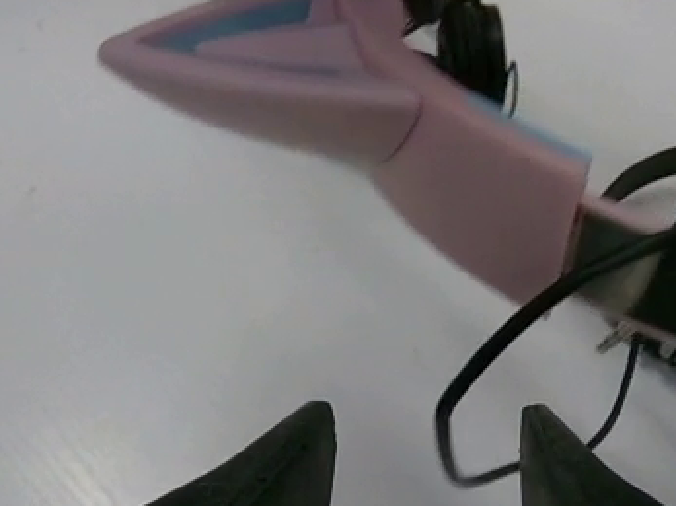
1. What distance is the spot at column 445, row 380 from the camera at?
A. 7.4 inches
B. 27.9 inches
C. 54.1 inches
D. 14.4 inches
D
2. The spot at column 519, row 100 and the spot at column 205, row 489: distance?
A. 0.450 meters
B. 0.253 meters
A
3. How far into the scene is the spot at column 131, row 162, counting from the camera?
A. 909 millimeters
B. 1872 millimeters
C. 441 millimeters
C
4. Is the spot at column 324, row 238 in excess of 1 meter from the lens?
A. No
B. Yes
A
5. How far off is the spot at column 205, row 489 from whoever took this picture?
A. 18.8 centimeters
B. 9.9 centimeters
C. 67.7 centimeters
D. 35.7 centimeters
B
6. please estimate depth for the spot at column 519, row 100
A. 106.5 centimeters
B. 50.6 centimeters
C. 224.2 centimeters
B
